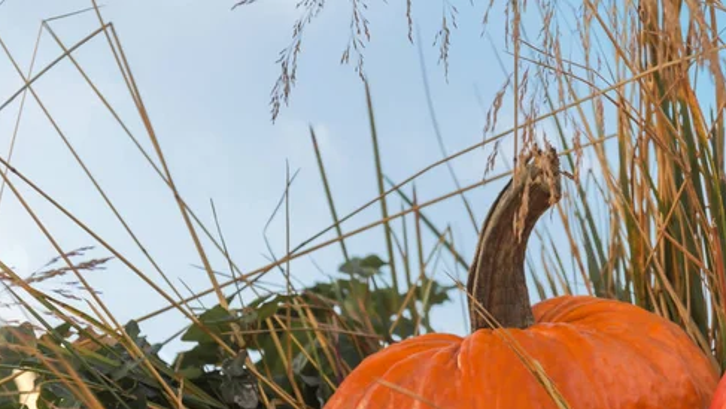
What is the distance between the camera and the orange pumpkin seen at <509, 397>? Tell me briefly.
Around 923 mm.

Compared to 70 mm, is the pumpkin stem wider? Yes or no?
No.

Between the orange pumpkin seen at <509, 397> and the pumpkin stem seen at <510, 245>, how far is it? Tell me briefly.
approx 121 mm

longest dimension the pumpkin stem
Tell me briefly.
About 116 mm, I think.

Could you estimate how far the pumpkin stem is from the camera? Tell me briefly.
Roughly 1002 mm from the viewpoint.

